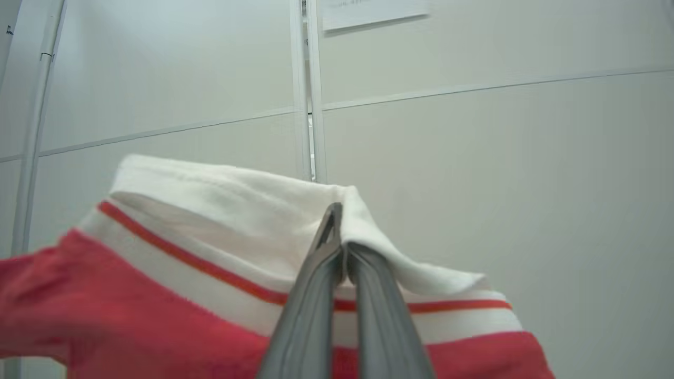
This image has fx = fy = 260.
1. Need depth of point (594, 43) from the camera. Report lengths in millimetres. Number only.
606
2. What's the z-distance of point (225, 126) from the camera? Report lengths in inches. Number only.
28.1
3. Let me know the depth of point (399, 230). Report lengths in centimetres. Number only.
61.5
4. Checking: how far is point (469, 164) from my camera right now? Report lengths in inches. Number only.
24.1
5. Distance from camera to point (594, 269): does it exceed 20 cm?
Yes.
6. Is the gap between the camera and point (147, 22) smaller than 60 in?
Yes.
